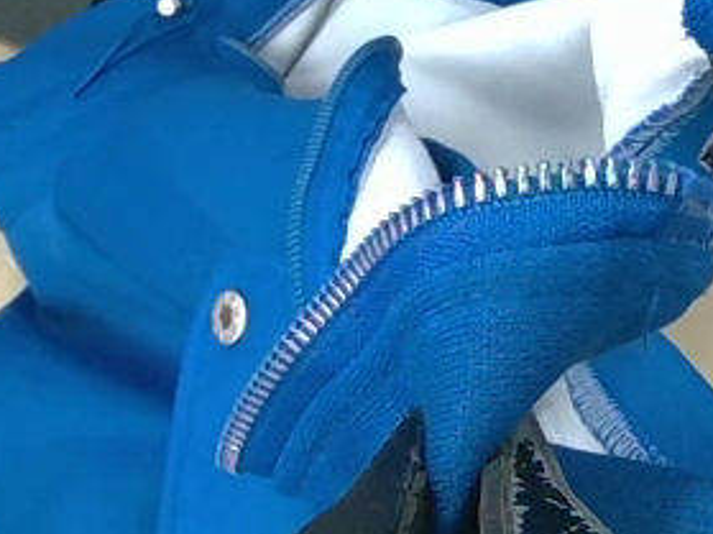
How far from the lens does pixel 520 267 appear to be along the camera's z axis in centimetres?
12.9

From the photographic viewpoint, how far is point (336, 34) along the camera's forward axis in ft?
1.730

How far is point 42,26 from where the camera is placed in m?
0.580

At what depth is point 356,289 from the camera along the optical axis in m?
0.139

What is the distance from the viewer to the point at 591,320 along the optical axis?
0.433 feet

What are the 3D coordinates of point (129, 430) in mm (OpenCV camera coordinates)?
(-96, 70, 501)

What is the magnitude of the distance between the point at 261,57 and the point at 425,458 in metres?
0.433

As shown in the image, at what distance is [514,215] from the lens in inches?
5.04

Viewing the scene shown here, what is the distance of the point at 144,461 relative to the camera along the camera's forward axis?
49.6 centimetres

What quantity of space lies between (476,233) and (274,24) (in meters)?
0.422

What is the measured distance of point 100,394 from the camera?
1.672ft

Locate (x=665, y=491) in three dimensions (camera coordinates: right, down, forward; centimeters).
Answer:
(4.3, 3.1, 15.0)

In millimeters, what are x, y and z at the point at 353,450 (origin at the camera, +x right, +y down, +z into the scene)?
(0, 25, 152)

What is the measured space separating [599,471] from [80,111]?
41.8 centimetres

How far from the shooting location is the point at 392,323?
0.135 metres
